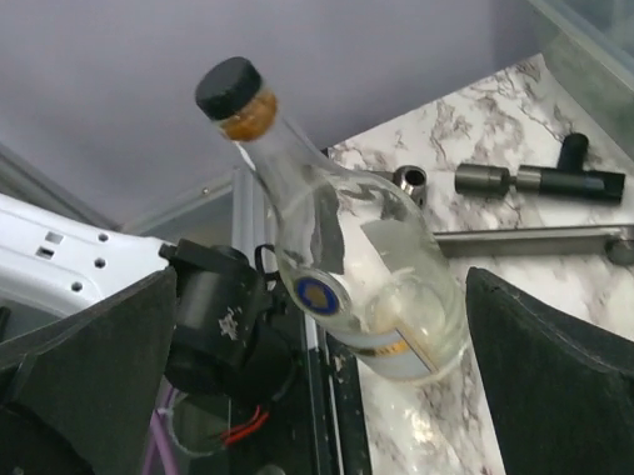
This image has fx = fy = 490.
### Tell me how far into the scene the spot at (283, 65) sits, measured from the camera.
~51.9 centimetres

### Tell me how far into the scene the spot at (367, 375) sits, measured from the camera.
~37.7 centimetres

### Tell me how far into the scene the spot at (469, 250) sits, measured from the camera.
~38.0 centimetres

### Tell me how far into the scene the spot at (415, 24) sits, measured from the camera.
~49.3 centimetres

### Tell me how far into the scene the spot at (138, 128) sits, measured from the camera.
~56.2 centimetres

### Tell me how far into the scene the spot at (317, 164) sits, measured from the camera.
~23.3 centimetres

